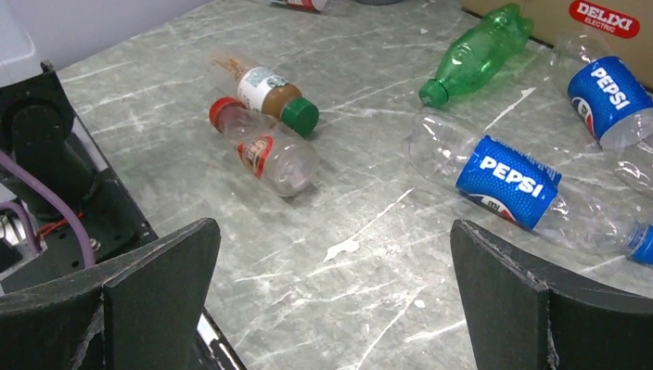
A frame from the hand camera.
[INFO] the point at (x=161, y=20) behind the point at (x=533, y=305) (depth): 0.58 meters
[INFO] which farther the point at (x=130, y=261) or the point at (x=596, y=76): the point at (x=596, y=76)
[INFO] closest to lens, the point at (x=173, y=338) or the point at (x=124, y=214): the point at (x=173, y=338)
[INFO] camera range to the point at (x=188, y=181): 0.44 meters
